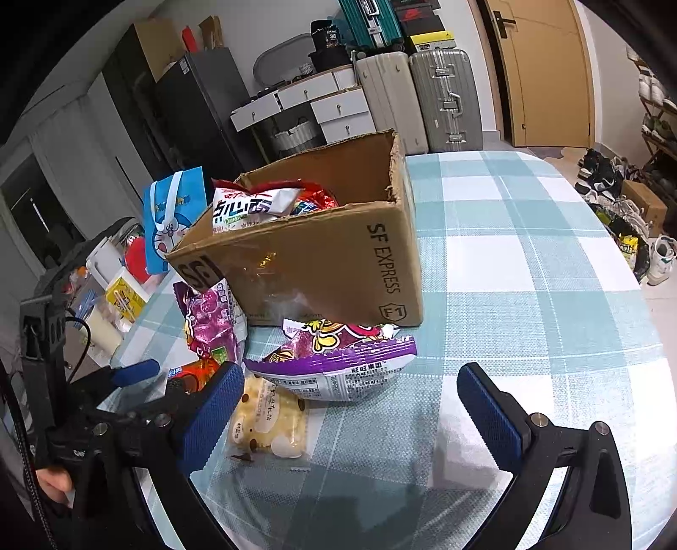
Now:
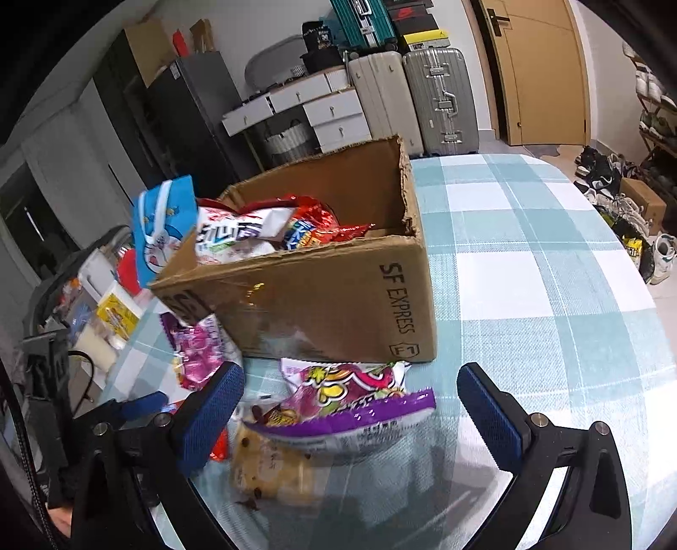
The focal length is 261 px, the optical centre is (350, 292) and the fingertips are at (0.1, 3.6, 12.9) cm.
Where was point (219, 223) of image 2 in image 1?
[234, 200]
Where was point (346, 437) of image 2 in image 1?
[335, 376]
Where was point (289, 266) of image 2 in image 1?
[293, 229]
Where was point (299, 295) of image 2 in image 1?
[301, 257]
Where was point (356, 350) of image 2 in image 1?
[350, 313]
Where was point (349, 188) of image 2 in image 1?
[349, 176]
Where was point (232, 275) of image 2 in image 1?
[244, 239]
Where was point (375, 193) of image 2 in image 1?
[372, 179]
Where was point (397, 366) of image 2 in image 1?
[387, 327]
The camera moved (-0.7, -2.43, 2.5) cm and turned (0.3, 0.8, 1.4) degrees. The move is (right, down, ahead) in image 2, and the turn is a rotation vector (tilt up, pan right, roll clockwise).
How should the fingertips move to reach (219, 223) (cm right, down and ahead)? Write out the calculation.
In image 1: (234, 200)
Lens distortion: too large to triangulate
Depth by eye ≈ 17.4 cm
Right of the camera ≈ -9.9 cm
Down from the camera ≈ -5.2 cm
From the fingertips = (right, down, depth) - fingertips = (-9.9, -5.2, 17.4) - (0.1, 3.6, 12.9) = (-10.0, -8.8, 4.5) cm
Between the fingers? no
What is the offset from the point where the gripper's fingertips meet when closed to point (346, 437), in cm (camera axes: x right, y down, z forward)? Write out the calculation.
In image 1: (335, 376)
Lens distortion: too large to triangulate
Depth by eye ≈ 11.8 cm
Right of the camera ≈ -0.2 cm
Down from the camera ≈ 7.3 cm
From the fingertips = (right, down, depth) - fingertips = (-0.2, 7.3, 11.8) - (0.1, 3.6, 12.9) = (-0.3, 3.7, -1.1) cm
Between the fingers? no
